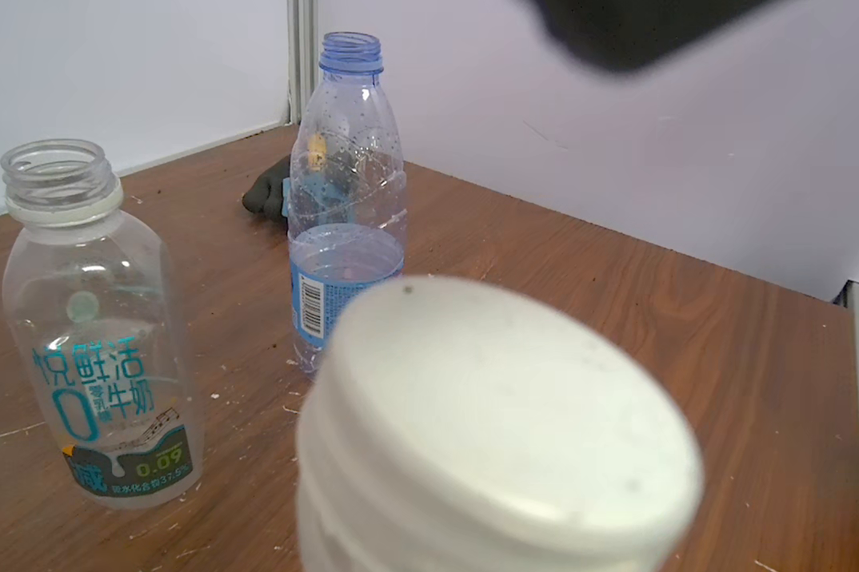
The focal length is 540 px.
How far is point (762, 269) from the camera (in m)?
0.566
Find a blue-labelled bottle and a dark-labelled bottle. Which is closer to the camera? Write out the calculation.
Blue-labelled bottle: at (347, 207), depth ≈ 28.8 cm
Dark-labelled bottle: at (99, 347), depth ≈ 22.1 cm
Comparison: 22.1 < 28.8
Closer: dark-labelled bottle
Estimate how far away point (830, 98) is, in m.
0.475
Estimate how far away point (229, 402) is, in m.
0.342
